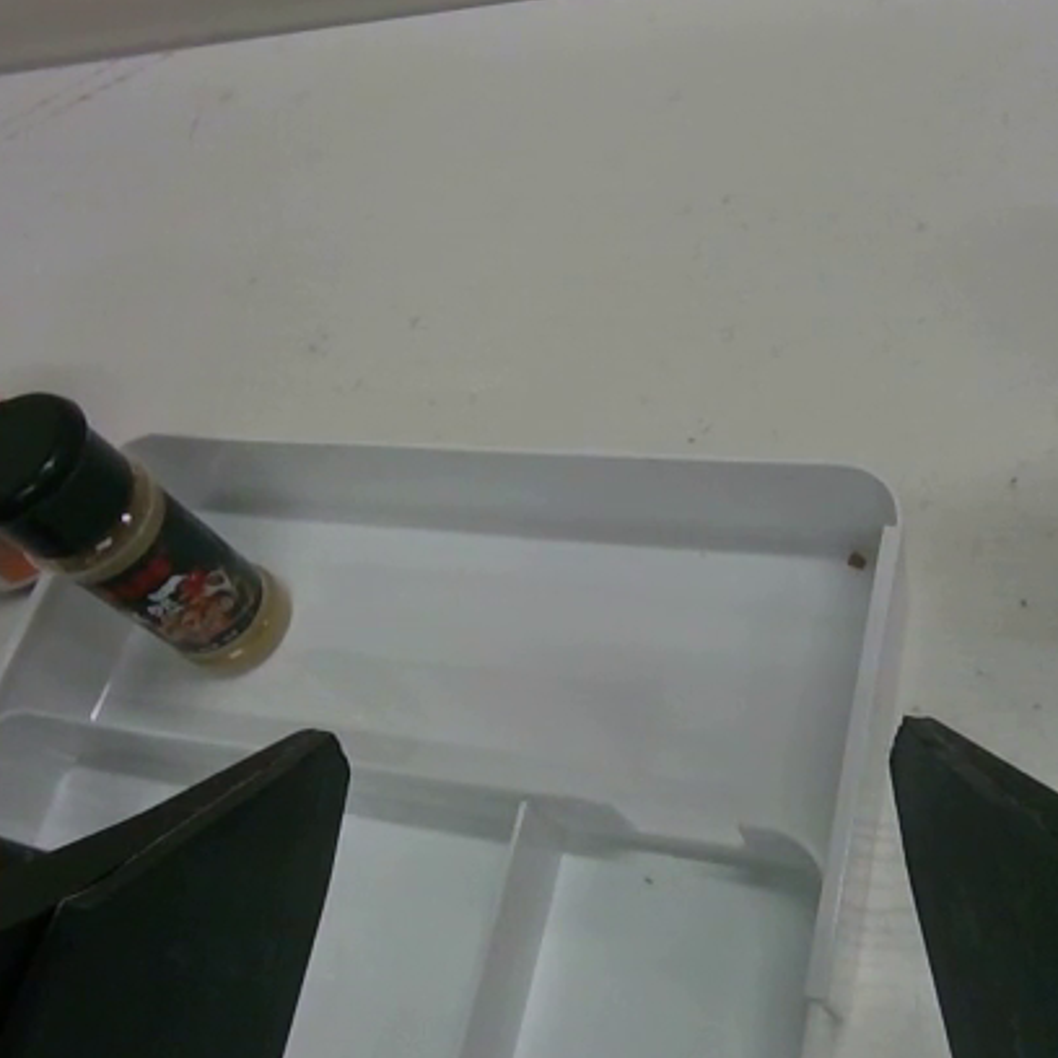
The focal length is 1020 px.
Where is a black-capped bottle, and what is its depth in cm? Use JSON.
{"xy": [32, 475], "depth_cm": 25.3}
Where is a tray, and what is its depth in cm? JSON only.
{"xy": [602, 678], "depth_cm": 30.7}
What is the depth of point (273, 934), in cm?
12.0
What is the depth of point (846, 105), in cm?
39.5
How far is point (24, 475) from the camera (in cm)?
25.3
